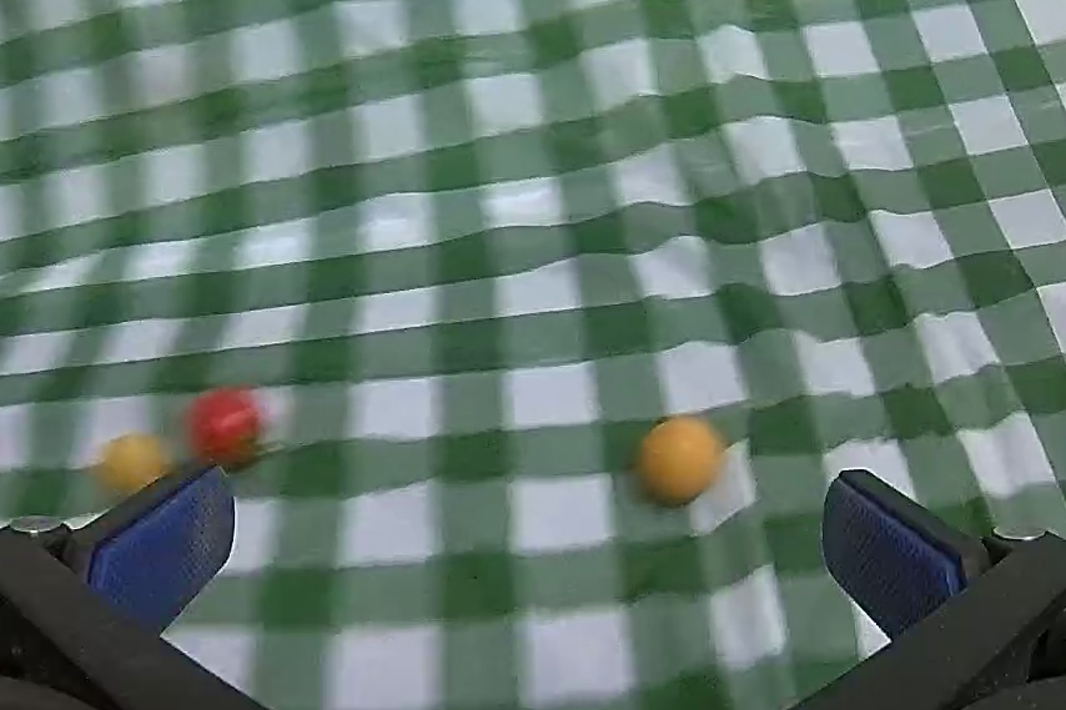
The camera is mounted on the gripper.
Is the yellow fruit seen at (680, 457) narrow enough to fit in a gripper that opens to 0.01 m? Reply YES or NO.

NO

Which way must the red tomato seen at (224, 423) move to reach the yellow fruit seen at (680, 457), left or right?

right

